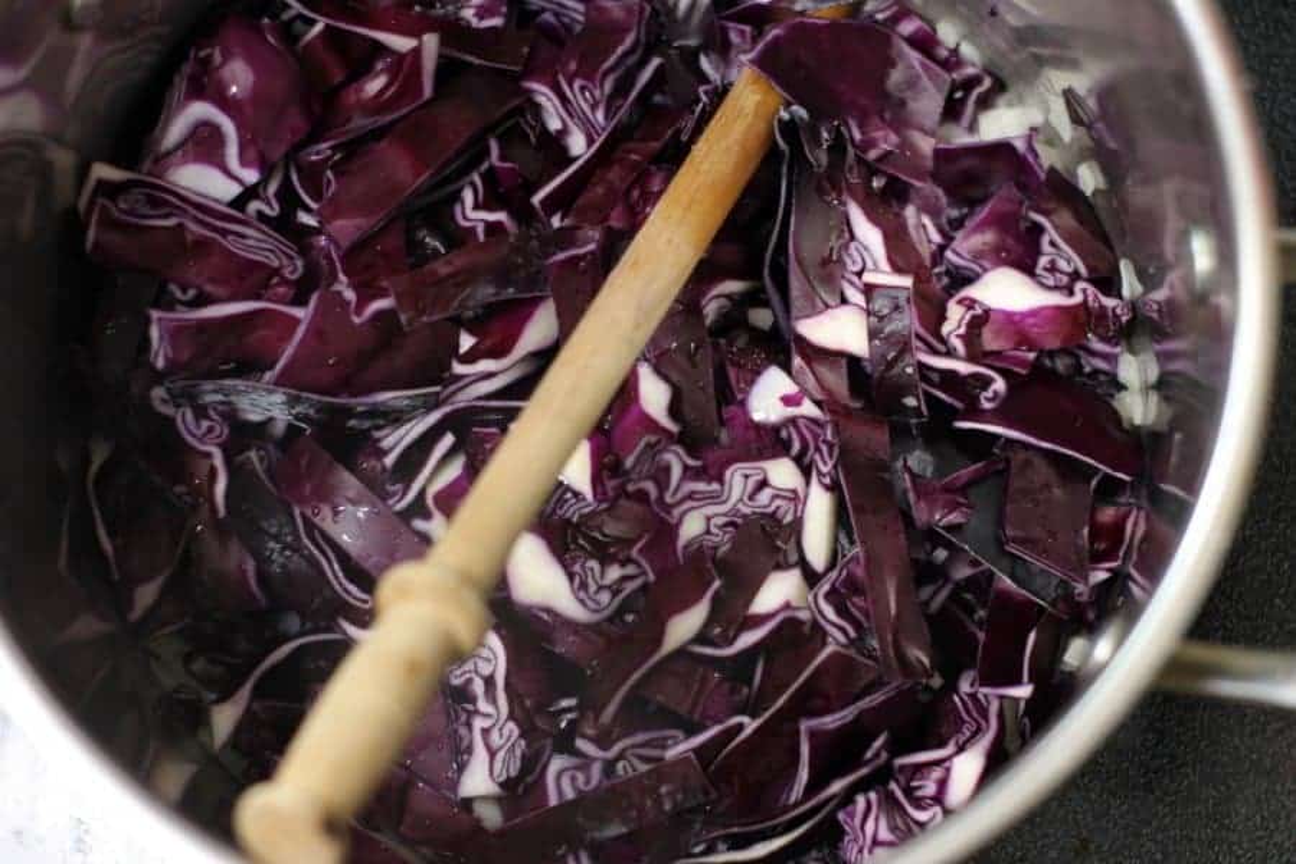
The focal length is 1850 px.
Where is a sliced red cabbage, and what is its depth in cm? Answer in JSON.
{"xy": [882, 546], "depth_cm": 35.5}
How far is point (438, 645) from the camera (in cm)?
26.6
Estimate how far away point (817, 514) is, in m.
0.366
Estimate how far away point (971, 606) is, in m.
0.367
